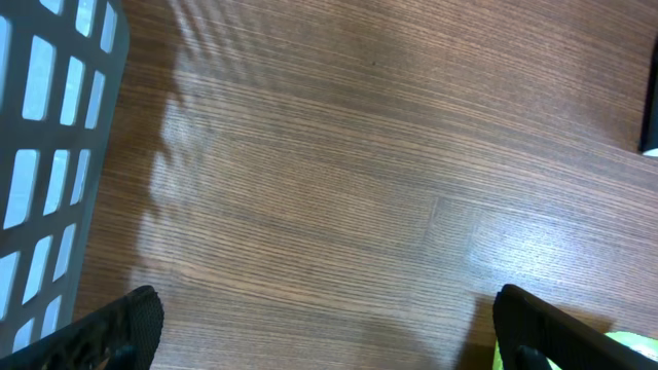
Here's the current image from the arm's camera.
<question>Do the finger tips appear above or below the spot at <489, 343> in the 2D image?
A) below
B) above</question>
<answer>B)</answer>
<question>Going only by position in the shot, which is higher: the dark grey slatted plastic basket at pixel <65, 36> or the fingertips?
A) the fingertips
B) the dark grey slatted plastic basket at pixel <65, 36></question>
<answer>B)</answer>
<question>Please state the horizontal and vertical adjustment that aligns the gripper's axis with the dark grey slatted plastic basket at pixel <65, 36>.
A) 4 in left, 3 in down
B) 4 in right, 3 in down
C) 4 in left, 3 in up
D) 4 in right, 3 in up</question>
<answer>C)</answer>
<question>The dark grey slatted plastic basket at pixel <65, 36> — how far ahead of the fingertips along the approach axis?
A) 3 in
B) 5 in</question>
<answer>A)</answer>
